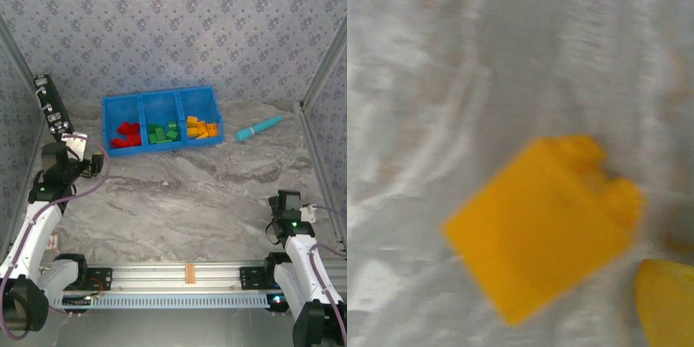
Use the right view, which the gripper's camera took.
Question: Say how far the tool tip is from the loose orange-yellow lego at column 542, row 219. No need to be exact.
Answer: 2 cm in a straight line.

